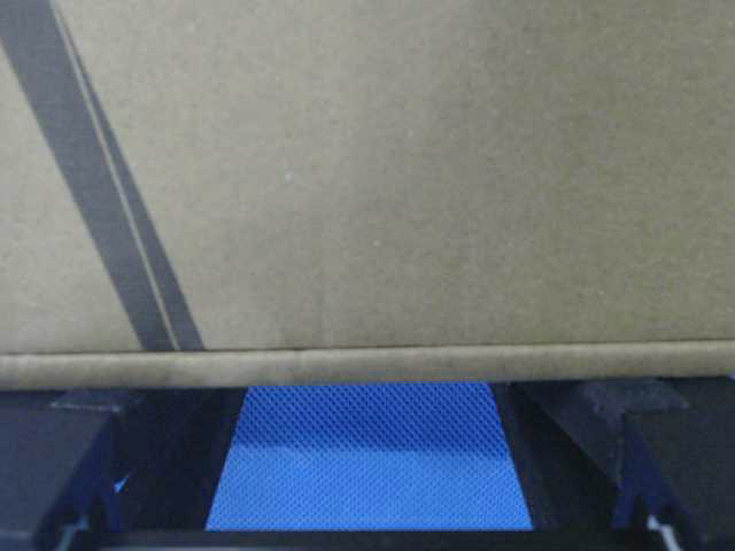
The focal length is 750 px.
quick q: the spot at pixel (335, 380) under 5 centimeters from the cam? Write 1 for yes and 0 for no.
0
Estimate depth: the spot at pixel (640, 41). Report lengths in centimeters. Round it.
7 centimeters
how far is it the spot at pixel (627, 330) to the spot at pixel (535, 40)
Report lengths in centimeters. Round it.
3 centimeters
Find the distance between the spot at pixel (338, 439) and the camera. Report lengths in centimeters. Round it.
19 centimeters
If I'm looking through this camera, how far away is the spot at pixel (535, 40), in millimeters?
72 millimeters
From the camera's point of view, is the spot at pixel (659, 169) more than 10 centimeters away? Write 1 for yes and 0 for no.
0
